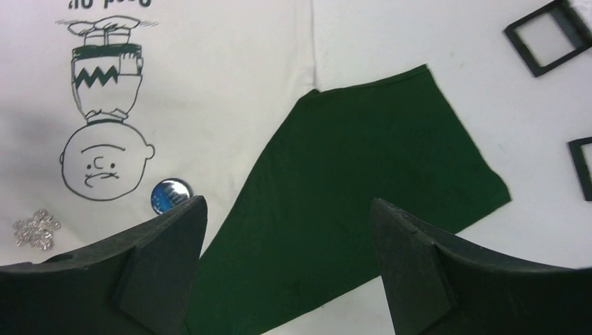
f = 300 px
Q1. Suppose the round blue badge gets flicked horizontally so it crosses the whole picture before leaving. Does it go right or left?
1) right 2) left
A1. 1

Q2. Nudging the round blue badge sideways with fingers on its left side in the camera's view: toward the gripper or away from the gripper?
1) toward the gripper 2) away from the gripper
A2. 1

